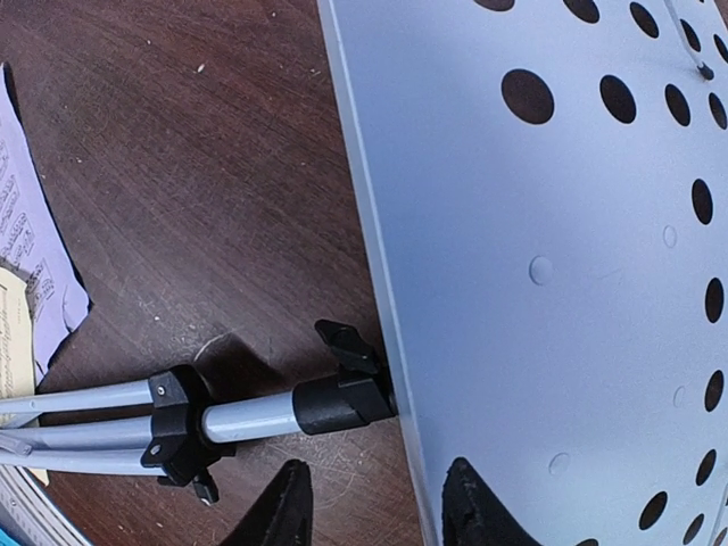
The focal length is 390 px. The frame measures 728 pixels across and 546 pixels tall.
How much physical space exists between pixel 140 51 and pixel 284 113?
129 millimetres

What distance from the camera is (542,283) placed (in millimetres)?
122

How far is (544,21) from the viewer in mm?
129

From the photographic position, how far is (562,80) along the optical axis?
0.430 feet

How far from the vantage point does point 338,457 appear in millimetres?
193

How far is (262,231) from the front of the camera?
192mm

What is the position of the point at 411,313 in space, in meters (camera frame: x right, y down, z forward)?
(0.012, 0.012, 0.111)

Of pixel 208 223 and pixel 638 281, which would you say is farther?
pixel 208 223

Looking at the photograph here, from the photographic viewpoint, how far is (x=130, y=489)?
8.65 inches

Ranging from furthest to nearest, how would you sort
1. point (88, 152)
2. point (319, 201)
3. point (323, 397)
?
point (88, 152)
point (319, 201)
point (323, 397)

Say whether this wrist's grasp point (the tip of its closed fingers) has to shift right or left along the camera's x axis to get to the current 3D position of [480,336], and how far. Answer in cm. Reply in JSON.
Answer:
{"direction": "right", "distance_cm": 3.3}

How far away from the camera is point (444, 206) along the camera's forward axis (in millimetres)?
117

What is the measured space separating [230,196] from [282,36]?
0.311 ft

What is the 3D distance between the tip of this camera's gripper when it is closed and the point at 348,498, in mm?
127

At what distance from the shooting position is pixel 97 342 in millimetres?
214

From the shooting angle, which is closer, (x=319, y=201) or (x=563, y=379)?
(x=563, y=379)

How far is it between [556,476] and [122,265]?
9.94 inches

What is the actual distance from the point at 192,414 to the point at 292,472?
110 mm

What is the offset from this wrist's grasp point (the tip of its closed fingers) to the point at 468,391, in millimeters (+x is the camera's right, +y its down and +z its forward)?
(28, -18, 19)

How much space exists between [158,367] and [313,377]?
10.1cm

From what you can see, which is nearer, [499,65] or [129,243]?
[499,65]

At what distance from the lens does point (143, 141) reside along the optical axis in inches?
7.91

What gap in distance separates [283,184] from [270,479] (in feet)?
0.550

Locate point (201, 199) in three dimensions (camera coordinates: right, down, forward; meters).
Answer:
(-0.092, -0.039, 0.196)

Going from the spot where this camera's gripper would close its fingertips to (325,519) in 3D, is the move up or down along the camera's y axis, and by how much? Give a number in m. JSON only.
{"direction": "down", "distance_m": 0.094}

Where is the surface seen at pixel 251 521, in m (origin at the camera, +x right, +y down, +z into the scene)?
(-0.023, 0.049, 0.063)

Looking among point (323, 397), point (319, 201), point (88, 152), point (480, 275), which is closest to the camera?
point (480, 275)
